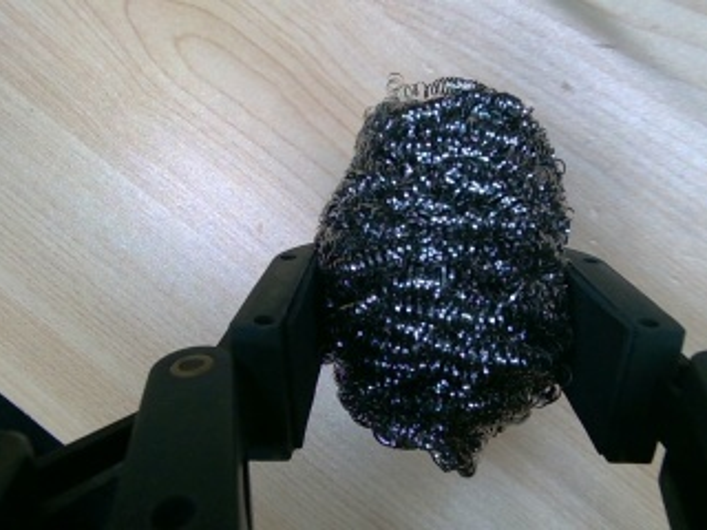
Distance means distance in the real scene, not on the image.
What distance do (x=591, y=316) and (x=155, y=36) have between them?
15.6 centimetres

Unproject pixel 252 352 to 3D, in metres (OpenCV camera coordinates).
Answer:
(-0.014, 0.012, 0.070)

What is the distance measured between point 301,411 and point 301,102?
10.5 centimetres

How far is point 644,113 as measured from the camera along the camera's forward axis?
0.434ft

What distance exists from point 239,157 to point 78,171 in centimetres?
5.7

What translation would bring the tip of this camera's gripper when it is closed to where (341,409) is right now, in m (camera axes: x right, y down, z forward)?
(-0.022, 0.041, 0.046)

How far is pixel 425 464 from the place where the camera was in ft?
0.505

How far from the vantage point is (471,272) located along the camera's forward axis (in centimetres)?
7.0

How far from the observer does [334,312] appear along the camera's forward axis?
0.080m

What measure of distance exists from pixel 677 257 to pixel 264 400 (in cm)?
12.7

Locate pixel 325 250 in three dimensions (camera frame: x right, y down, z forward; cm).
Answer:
(-0.5, -0.2, 8.3)

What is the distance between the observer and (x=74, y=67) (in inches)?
6.54

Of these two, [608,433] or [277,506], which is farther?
[277,506]

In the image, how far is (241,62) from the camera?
0.155m

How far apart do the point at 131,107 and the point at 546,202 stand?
0.143 m

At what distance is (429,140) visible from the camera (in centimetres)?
7.5

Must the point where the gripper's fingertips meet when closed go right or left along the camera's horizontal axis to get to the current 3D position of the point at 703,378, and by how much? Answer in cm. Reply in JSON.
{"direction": "right", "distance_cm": 2.8}

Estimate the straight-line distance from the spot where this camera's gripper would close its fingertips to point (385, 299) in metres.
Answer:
0.041

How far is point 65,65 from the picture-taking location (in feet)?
0.547

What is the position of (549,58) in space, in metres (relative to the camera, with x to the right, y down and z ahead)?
(0.058, -0.061, 0.136)

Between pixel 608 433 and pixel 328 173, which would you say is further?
pixel 328 173

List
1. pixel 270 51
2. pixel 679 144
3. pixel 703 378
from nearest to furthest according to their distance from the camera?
1. pixel 703 378
2. pixel 679 144
3. pixel 270 51

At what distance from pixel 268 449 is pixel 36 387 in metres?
0.143

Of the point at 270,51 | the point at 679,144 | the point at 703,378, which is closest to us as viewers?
the point at 703,378

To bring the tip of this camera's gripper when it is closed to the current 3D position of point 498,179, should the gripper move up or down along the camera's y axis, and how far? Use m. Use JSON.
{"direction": "up", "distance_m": 0.019}

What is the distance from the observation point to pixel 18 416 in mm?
185
